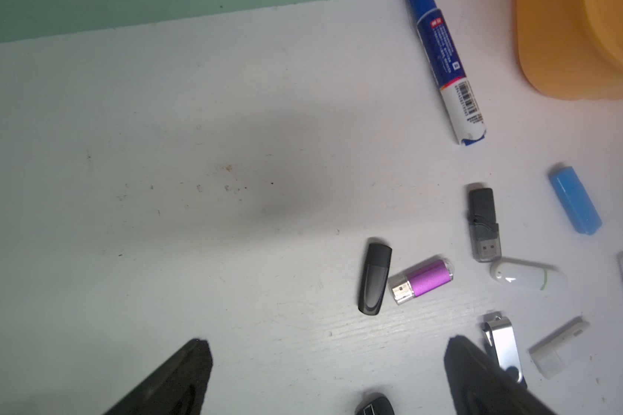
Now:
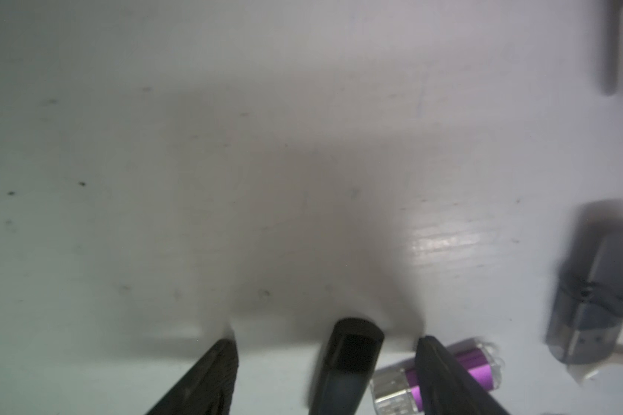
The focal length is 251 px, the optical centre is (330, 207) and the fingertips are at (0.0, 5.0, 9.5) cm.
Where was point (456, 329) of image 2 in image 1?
[427, 250]
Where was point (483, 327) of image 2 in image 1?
[440, 248]
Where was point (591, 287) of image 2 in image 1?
[476, 217]
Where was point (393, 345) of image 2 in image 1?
[397, 258]
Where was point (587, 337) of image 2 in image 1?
[486, 245]
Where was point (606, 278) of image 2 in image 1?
[481, 213]
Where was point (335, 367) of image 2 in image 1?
[371, 263]
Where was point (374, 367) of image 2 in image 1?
[389, 265]
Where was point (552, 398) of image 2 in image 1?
[489, 297]
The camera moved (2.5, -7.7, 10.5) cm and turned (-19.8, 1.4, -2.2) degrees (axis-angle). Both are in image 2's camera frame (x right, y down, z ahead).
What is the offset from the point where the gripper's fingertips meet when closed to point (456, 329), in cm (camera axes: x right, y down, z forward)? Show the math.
In image 1: (427, 250)
Lens distortion: small
Without the rotation = (427, 250) rotated by (19.8, -1.4, 2.2) degrees = (420, 166)
Disparity in y = 166 − 329 = -163 px
Pixels from centre = 166 − 207 = -41 px
Depth = (focal length × move down − pixels from centre × move ahead) / disparity = (251 × (-7.7) − (-41) × 10.5) / (-163) = (-1932.7 − (-430.5)) / (-163) = -1502.2 / (-163) = 9.2 cm
Right of the camera ≈ 4.6 cm
Down from the camera ≈ 4.2 cm
From the fingertips = (right, down, depth) − fingertips = (4.6, 4.2, 9.2) − (0.0, 5.0, 9.5) = (4.6, -0.8, -0.3) cm
Between the fingers? maybe
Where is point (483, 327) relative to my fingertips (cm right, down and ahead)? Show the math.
In image 1: (440, 248)
Lens distortion: small
Without the rotation = (440, 248) rotated by (19.8, -1.4, 2.2) degrees = (433, 165)
Disparity in y = 165 − 327 = -162 px
Pixels from centre = 165 − 207 = -42 px
Depth = (focal length × move down − pixels from centre × move ahead) / disparity = (251 × (-7.7) − (-42) × 10.5) / (-162) = (-1932.7 − (-441)) / (-162) = -1491.7 / (-162) = 9.2 cm
Right of the camera ≈ 5.7 cm
Down from the camera ≈ 4.1 cm
From the fingertips = (right, down, depth) − fingertips = (5.7, 4.1, 9.2) − (0.0, 5.0, 9.5) = (5.7, -0.9, -0.3) cm
Between the fingers? no
